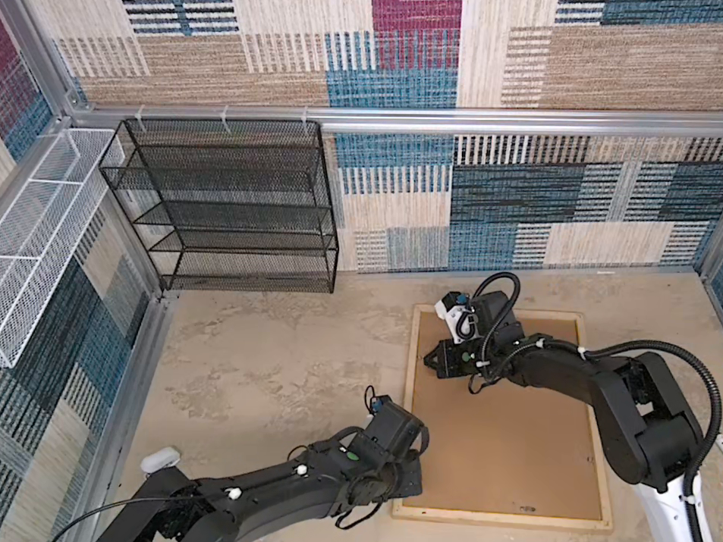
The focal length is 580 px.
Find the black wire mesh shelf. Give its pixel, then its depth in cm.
(215, 205), 112.4 cm
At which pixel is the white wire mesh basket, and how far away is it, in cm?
(59, 202), 87.3 cm
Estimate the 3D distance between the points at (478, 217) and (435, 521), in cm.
60.7
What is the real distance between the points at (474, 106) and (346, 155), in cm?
24.8
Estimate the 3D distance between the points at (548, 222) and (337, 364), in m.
0.521
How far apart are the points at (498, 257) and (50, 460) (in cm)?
90.9
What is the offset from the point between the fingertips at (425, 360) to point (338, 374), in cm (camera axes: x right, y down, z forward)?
-16.2, 2.6, 0.9
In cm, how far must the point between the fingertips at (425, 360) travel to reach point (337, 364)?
16.7
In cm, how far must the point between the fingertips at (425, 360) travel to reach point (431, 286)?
19.9
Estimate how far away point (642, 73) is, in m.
0.941
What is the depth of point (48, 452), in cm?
89.7
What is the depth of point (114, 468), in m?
0.991
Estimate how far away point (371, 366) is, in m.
1.093
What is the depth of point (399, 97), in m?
0.966
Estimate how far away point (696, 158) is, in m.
1.075
